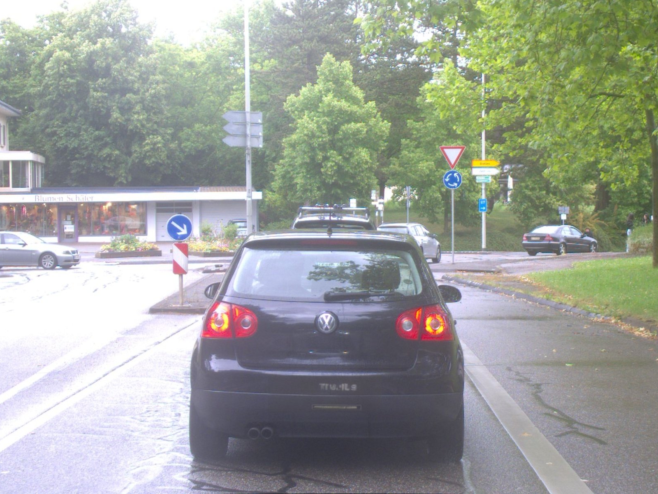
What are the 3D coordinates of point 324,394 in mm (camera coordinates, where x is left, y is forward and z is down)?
(27, 8167, 850)

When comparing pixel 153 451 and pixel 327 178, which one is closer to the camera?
pixel 153 451

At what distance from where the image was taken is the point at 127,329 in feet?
63.3

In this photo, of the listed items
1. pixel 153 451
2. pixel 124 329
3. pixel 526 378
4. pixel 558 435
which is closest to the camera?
pixel 153 451

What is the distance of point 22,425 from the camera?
34.8 ft

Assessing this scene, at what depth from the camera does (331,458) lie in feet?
29.8

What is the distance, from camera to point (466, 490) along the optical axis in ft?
26.8

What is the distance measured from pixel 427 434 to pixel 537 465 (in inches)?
44.8

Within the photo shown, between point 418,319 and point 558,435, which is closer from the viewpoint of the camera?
point 418,319

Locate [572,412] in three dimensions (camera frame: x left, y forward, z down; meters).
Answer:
(-2.04, 11.79, 1.37)

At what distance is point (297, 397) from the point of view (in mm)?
8158

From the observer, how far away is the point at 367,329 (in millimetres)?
8266

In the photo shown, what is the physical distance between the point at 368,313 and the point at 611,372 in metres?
7.51

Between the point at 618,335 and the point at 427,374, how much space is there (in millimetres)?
12151

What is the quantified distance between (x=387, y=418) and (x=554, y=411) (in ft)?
12.1

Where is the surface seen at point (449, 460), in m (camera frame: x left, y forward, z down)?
(-0.73, 8.48, 1.27)

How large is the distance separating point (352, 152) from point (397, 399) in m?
71.6

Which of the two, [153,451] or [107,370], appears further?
[107,370]

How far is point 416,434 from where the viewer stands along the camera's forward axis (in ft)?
26.9

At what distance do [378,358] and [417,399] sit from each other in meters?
0.34

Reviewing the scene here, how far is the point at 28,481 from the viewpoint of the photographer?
8332 mm

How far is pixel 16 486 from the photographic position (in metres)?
8.16

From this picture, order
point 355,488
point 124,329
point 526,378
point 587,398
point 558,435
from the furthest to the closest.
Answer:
point 124,329 > point 526,378 > point 587,398 > point 558,435 > point 355,488
